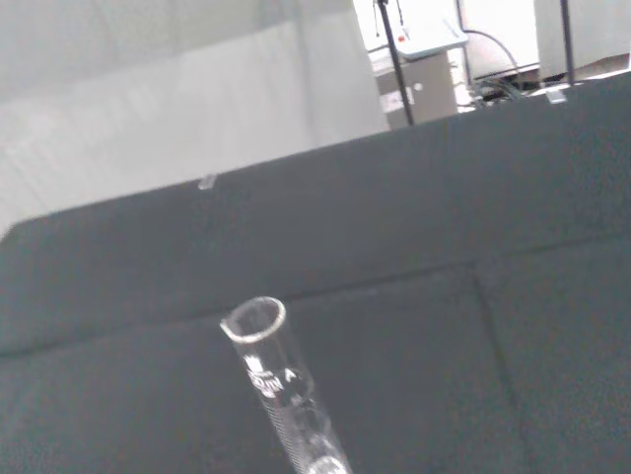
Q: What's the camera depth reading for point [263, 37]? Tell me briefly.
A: Roughly 175.6 cm.
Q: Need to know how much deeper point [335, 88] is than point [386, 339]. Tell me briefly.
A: Around 133.0 cm, I think.
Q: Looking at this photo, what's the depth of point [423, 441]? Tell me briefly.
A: It's 42.5 cm away.
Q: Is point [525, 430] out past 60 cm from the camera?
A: Nope.
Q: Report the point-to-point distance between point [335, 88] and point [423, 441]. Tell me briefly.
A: Estimated: 154.6 cm.
